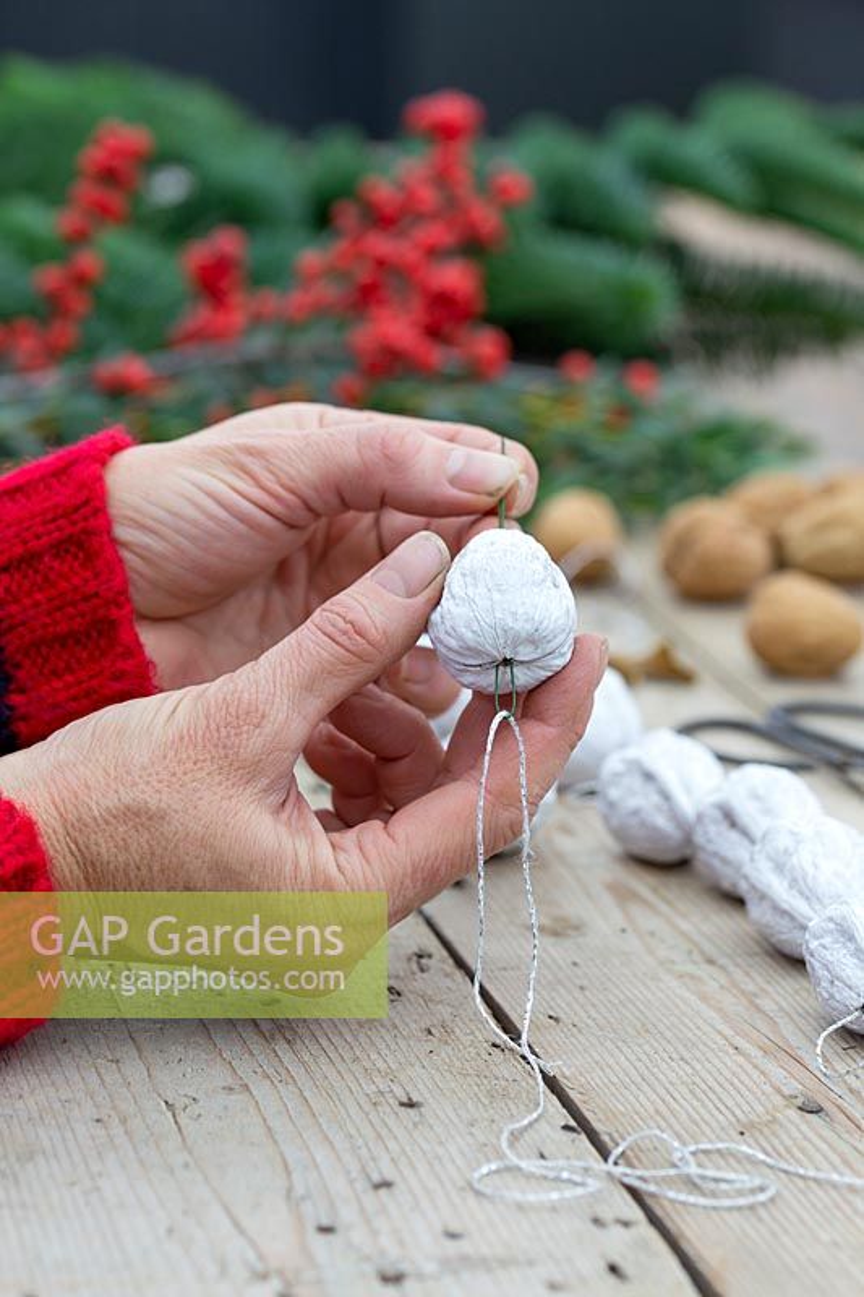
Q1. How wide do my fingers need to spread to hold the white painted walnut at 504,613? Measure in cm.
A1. 3.5 cm

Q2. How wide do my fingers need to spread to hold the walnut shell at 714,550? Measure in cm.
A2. 3.5 cm

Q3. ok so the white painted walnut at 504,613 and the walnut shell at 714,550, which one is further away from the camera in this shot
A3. Looks like the walnut shell.

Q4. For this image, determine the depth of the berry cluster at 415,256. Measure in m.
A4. About 0.925 m from the camera.

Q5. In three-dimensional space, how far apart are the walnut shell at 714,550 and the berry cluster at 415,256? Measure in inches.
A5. Roughly 6.9 in.

